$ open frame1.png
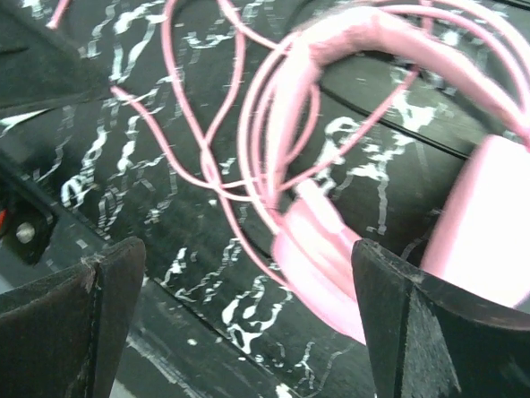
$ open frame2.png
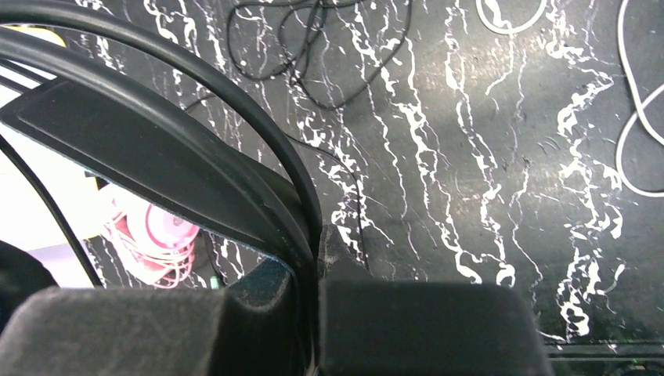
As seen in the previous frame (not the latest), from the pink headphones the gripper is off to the left.
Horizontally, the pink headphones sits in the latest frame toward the left.
